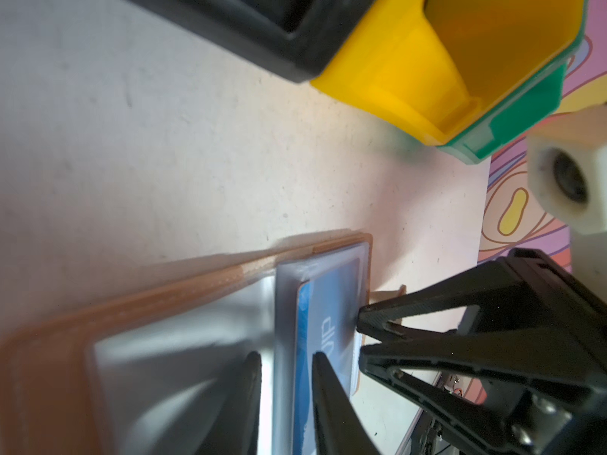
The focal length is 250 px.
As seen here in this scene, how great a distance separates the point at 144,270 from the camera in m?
0.068

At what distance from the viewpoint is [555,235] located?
53.4cm

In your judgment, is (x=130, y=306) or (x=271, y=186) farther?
(x=271, y=186)

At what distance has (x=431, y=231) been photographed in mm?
276

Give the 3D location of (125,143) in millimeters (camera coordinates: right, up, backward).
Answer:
(-43, 19, -59)

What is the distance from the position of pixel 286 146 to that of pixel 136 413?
0.306 ft

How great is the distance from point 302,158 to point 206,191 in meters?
0.045

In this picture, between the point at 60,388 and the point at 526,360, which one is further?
the point at 526,360

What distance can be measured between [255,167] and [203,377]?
7.1 centimetres

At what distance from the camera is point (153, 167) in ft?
0.212

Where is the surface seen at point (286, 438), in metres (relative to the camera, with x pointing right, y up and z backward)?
(-0.008, -0.084, -0.110)

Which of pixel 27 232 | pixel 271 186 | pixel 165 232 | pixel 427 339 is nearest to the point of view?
pixel 27 232

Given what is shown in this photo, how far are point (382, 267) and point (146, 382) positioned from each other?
6.21 inches

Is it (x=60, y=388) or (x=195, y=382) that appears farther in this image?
(x=195, y=382)

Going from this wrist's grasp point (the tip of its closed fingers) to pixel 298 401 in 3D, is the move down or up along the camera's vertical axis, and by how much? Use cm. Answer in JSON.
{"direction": "down", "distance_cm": 1.8}

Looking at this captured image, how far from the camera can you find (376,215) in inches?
6.71

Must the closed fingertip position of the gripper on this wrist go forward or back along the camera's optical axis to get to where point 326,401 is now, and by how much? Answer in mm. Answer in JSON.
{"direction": "back", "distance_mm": 23}

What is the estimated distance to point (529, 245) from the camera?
1.836ft

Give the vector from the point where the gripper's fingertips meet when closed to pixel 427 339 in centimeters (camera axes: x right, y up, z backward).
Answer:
(6.2, 0.3, -2.4)

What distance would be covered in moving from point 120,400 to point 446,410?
0.134 m

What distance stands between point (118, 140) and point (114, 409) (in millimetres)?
66

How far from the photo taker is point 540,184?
105 millimetres

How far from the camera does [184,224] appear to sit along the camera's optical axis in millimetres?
74

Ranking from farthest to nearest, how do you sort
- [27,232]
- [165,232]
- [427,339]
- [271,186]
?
[427,339]
[271,186]
[165,232]
[27,232]

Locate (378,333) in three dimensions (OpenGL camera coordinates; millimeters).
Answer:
(41, -55, -147)

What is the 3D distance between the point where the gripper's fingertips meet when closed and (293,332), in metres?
0.014

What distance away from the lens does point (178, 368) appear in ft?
0.258
